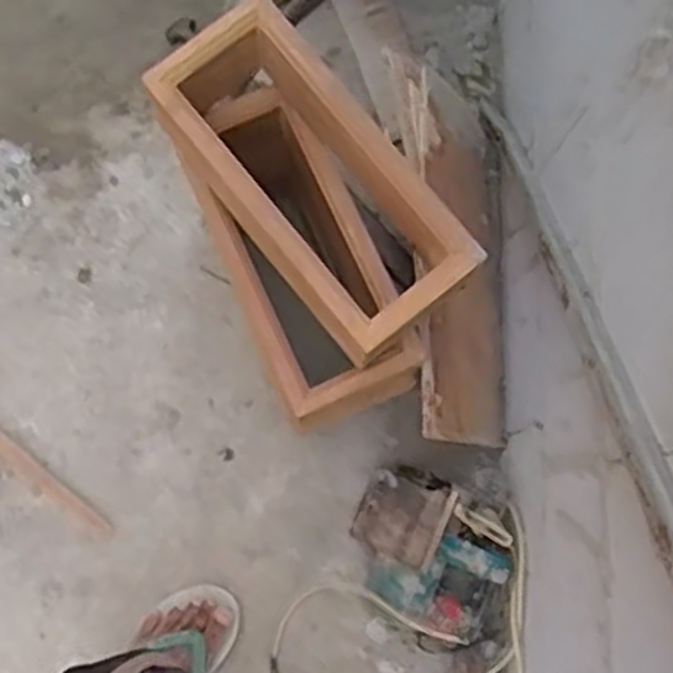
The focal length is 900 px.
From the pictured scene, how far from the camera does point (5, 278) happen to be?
1.263m

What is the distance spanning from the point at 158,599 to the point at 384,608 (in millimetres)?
306

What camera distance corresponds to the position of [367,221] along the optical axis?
3.109ft

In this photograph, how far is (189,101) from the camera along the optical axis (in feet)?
2.950

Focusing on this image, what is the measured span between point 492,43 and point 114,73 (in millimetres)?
560

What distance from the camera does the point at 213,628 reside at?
1155 mm

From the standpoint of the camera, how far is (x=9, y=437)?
1.256 m

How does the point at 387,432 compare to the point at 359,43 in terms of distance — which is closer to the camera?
the point at 387,432

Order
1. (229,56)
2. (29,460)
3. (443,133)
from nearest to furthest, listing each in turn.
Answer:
(229,56) → (443,133) → (29,460)

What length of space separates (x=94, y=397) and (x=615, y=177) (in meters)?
0.741

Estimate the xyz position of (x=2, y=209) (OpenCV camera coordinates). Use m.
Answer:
(-0.478, -0.181, 1.283)

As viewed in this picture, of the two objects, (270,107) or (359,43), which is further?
(359,43)

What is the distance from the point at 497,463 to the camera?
121.0 centimetres

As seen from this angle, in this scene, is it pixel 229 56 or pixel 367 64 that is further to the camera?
pixel 367 64

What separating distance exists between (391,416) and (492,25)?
23.49 inches

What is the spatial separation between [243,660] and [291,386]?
0.451m

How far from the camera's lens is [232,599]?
1.180m

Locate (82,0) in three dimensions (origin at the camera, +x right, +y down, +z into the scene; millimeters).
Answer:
(-369, -487, 1314)

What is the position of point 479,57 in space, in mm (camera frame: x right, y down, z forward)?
(210, -410, 1343)

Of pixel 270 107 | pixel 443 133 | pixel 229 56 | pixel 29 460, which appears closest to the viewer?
pixel 229 56

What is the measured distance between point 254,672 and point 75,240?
64.4 centimetres

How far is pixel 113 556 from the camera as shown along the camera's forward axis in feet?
3.969

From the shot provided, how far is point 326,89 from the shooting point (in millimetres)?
906
